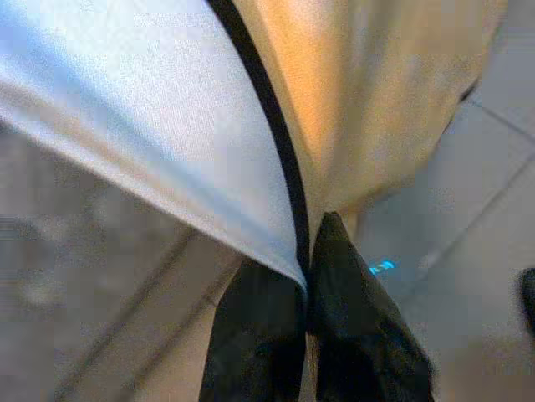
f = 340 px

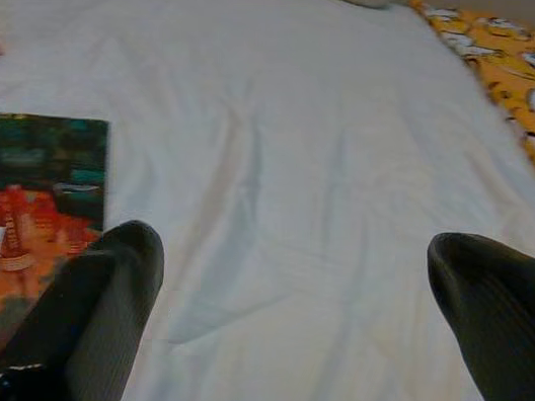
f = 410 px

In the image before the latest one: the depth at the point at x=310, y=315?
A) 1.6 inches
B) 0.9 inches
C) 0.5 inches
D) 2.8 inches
D
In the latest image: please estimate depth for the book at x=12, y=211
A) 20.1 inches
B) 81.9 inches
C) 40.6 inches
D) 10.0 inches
D
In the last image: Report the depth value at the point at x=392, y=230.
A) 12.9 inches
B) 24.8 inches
A
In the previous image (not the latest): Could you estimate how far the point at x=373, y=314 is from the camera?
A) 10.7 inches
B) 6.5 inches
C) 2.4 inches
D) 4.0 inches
C
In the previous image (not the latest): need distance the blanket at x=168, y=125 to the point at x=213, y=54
0.7 inches
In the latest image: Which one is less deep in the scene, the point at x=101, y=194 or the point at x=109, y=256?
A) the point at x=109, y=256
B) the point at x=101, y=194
A
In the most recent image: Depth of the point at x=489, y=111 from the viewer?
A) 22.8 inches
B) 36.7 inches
A
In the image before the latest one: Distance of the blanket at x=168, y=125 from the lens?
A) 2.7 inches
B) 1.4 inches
A
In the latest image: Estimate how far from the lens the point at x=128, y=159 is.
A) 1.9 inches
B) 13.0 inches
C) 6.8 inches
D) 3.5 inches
B
